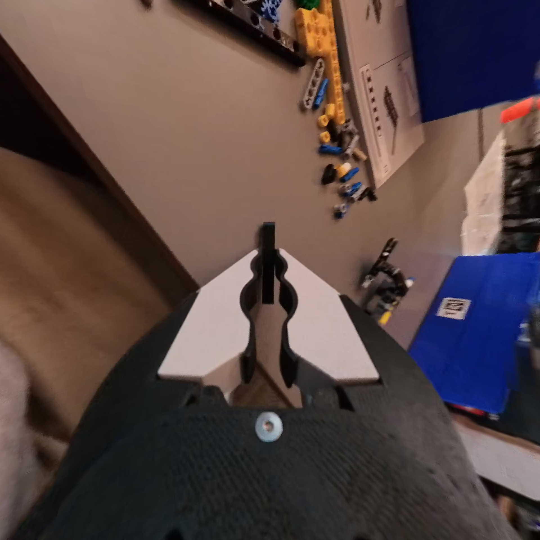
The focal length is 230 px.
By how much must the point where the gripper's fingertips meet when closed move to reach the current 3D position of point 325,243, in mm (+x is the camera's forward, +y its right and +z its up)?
(45, 48, 9)

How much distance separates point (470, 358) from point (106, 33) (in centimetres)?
42.4

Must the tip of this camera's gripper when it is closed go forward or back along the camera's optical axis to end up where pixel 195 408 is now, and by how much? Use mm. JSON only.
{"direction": "back", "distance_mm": 97}

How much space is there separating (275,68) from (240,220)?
103 millimetres

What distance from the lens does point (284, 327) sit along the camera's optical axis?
79mm

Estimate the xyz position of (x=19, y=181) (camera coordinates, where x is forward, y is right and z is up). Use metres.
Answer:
(0.111, -0.123, 0.043)

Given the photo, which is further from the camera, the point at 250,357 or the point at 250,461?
the point at 250,357

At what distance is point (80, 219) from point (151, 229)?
0.049 metres

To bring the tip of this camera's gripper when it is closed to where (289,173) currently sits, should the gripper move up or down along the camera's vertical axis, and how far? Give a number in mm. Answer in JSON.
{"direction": "up", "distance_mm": 56}

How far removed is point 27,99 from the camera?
0.123 m

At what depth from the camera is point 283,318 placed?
17.8cm

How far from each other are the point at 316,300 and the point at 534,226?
435.4 cm

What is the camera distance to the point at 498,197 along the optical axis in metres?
0.579

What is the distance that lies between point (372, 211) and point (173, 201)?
19.8cm

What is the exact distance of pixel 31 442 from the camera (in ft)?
0.386

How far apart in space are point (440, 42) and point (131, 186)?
1.056ft

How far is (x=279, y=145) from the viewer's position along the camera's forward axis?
15.7 centimetres

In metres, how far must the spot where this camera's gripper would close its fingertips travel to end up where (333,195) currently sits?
0.088

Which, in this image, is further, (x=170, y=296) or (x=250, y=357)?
(x=170, y=296)

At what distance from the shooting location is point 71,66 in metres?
0.091

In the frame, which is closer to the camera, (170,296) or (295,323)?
(295,323)

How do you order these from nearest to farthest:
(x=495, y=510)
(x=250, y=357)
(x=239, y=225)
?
(x=495, y=510) → (x=250, y=357) → (x=239, y=225)

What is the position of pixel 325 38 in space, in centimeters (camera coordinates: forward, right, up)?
(16.1, 4.0, 16.4)

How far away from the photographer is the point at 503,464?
247mm

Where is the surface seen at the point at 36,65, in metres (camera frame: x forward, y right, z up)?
(0.085, -0.088, 0.077)

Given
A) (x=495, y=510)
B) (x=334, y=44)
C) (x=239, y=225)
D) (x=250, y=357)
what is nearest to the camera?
(x=495, y=510)

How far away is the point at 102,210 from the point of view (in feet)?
0.453
